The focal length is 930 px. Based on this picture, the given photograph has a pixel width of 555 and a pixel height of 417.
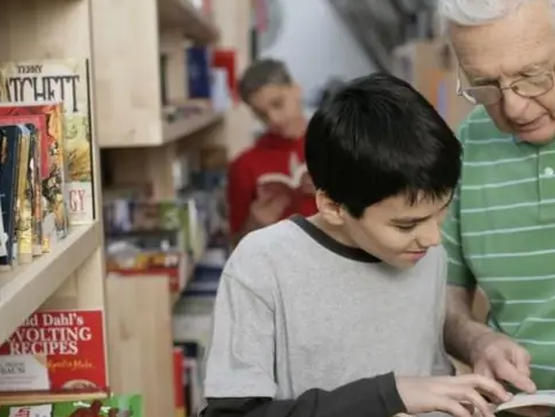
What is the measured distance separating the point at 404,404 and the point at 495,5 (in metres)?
0.57

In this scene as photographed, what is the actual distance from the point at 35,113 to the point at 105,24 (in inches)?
36.0

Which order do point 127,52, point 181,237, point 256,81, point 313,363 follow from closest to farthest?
point 313,363 < point 127,52 < point 181,237 < point 256,81

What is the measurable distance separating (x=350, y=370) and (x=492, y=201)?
385 millimetres

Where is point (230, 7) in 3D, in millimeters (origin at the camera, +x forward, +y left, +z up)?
(4845, 246, 1043)

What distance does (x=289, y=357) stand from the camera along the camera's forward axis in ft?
4.03

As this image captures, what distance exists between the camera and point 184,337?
9.40 feet

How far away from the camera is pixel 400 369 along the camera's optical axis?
1.28 meters

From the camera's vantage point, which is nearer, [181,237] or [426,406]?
[426,406]

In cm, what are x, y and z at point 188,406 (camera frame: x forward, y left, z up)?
(280, 27, -60)

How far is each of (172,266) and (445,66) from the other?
1.92 m

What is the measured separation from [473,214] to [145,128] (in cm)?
89

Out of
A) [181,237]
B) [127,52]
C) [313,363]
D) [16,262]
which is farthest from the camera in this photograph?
[181,237]

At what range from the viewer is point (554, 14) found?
1318 mm

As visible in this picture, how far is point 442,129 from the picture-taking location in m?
1.20

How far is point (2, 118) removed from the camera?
116cm

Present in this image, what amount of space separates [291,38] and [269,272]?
6.69 meters

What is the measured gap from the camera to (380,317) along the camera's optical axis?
126 centimetres

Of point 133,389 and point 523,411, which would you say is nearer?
point 523,411

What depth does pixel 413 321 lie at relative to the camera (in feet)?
4.24

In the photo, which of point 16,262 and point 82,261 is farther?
point 82,261

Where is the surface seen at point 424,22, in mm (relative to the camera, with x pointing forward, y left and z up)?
(6405, -1009, 1279)

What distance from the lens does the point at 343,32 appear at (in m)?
7.83
